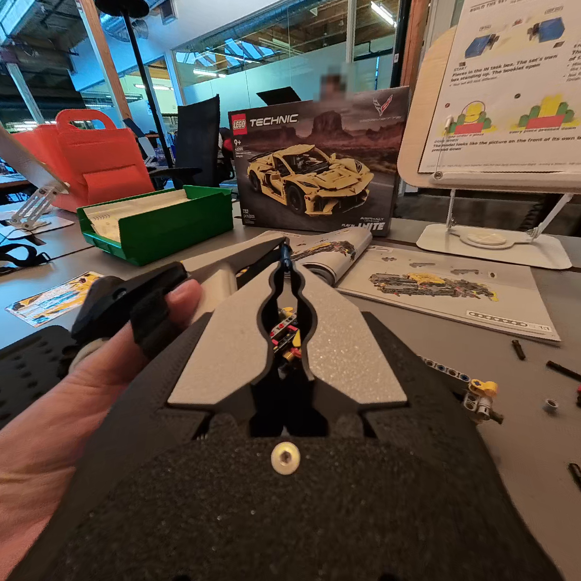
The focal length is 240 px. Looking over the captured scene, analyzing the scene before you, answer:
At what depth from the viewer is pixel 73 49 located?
4869 millimetres

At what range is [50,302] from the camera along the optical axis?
1.326 feet

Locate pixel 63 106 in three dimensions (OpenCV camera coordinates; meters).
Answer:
(-4.547, -3.691, 4.887)

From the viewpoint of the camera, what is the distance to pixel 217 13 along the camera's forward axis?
12.605 ft

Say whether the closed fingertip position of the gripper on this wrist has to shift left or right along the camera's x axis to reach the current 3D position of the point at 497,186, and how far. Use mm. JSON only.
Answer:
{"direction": "right", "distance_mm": 312}

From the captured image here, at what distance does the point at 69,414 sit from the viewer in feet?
0.352

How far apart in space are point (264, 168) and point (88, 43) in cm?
723.3

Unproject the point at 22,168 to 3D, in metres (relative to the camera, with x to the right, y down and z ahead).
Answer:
(-0.883, -0.402, 0.803)

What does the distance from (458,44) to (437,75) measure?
0.139ft

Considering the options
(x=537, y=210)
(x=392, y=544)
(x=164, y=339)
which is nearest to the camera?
(x=392, y=544)

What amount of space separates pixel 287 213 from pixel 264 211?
65 millimetres

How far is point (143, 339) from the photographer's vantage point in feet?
0.389

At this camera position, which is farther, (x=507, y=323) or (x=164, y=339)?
(x=507, y=323)

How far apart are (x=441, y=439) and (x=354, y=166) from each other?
1.765 feet

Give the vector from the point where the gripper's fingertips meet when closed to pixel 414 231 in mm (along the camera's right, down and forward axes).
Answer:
(289, -123, 416)

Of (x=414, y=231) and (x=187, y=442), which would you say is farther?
(x=414, y=231)

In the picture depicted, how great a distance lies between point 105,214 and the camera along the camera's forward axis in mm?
578

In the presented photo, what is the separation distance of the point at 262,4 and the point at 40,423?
5.320m

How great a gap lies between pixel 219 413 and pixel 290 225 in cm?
59.6

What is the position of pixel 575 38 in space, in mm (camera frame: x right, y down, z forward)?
(365, -322, 312)

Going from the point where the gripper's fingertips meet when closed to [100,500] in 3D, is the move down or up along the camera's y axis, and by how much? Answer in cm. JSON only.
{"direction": "down", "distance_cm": 5.6}

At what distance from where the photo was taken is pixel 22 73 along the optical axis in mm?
4665

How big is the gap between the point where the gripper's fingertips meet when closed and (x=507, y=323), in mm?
295

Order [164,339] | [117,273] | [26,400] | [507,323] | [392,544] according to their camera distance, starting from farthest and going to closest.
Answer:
[117,273], [507,323], [26,400], [164,339], [392,544]

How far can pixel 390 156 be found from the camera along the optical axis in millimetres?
466

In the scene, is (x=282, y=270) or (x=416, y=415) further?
(x=282, y=270)

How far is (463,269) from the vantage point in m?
0.398
